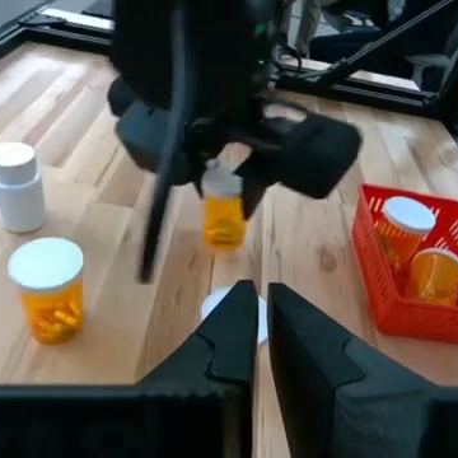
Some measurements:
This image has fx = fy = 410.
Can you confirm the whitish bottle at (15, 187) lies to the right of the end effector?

No

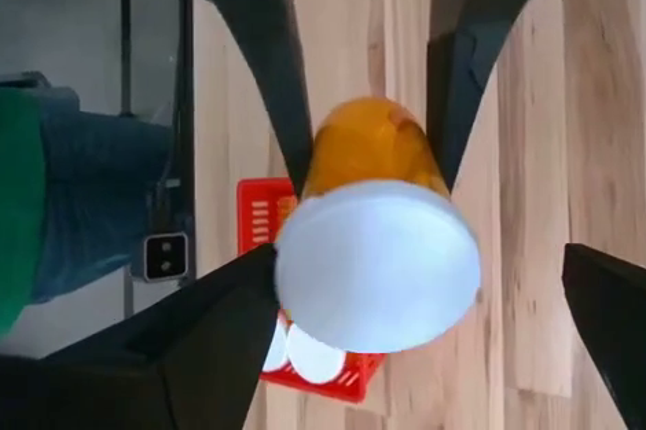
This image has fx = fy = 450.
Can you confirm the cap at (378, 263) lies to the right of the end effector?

No

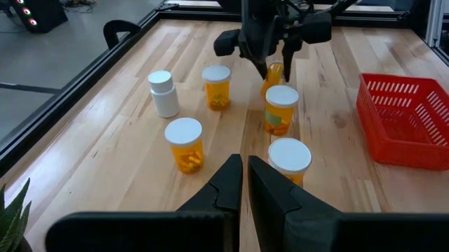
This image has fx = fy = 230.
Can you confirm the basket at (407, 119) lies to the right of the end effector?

Yes

